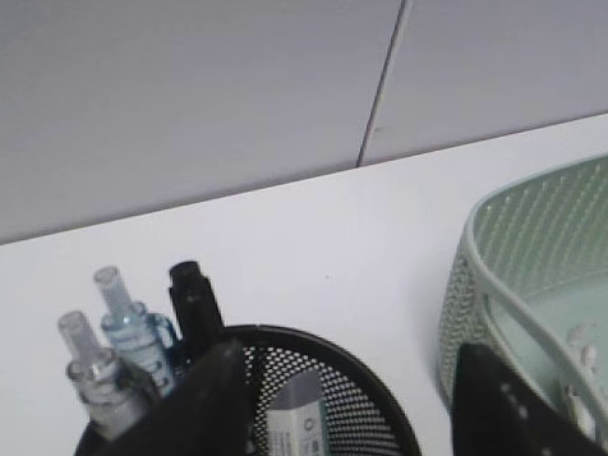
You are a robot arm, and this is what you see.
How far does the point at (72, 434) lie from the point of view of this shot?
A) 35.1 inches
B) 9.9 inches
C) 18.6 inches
B)
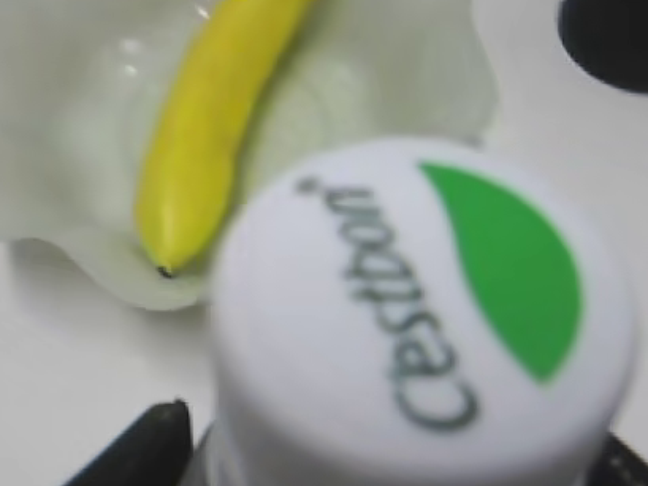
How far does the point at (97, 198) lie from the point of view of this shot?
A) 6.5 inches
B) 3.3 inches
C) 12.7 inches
C)
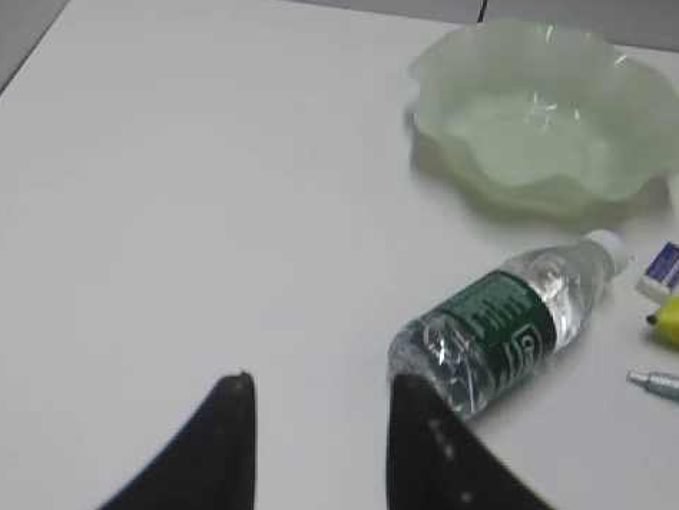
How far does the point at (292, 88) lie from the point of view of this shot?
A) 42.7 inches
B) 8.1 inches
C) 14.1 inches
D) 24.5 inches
D)
